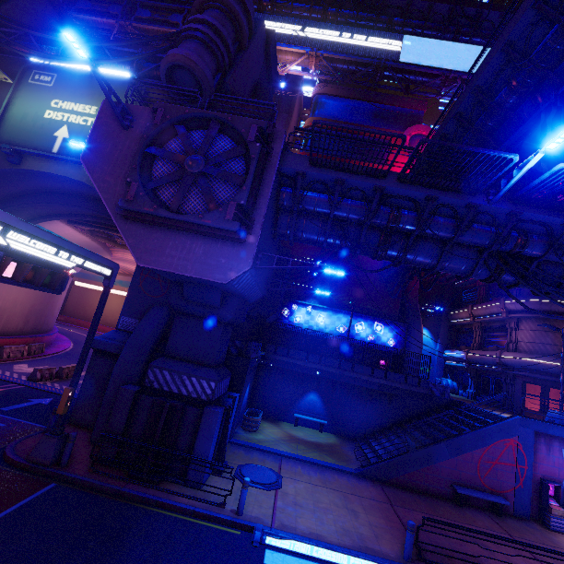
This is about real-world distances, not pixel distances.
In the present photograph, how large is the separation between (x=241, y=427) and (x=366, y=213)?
14295 mm

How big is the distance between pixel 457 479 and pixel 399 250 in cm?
1215

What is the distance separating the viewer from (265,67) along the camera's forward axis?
882 inches

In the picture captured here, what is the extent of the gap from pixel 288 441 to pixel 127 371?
1020cm

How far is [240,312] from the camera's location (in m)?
13.5

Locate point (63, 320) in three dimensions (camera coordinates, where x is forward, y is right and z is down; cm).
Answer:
(5879, -4307, 751)

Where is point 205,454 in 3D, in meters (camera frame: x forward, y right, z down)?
(10.80, -2.80, 6.30)

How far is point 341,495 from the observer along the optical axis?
1250 centimetres

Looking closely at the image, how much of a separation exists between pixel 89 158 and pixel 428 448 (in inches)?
794

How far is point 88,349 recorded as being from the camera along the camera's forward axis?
36.7 ft

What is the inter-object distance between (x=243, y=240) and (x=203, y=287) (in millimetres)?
3372

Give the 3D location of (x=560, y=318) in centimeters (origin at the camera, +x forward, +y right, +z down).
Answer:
(1163, 1117, 145)

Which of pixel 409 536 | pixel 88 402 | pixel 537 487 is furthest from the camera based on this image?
pixel 537 487

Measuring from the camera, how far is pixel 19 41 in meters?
19.4

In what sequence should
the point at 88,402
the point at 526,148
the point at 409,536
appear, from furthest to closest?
the point at 88,402
the point at 526,148
the point at 409,536

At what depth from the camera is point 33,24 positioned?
21.7 meters

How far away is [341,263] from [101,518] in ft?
88.5

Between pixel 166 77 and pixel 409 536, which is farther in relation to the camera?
pixel 166 77

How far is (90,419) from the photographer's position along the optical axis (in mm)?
13643

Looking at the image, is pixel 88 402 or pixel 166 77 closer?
pixel 88 402

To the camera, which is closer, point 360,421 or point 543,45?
point 543,45

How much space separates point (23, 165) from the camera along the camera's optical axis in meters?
17.1

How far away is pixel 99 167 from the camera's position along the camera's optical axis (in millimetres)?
11061
